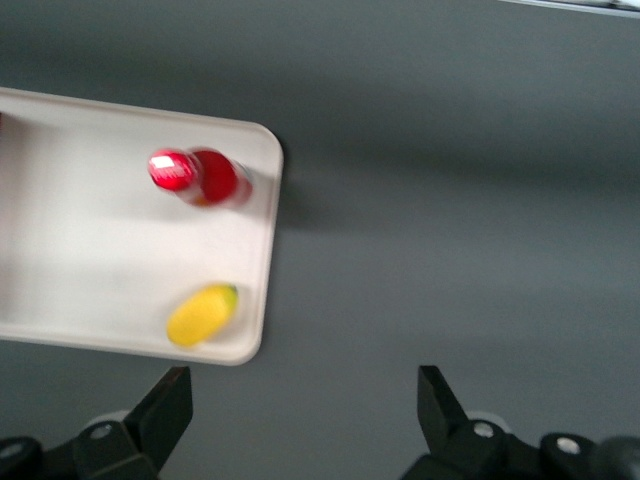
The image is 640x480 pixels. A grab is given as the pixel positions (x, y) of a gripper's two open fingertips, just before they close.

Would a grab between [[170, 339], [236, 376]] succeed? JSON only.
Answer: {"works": false, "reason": "slips"}

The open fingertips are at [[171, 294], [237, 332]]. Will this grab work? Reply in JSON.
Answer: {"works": true}

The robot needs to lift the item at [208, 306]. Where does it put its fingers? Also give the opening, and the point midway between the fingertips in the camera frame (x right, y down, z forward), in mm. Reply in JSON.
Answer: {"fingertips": [[188, 287], [226, 333]], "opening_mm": 66, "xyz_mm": [-129, 77, 422]}

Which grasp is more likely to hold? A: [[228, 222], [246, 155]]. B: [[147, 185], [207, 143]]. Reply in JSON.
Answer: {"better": "B", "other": "misses"}

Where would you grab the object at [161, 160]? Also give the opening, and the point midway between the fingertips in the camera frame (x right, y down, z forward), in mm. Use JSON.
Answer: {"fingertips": [[184, 213], [208, 143]], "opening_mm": 53, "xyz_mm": [-94, -45, 281]}

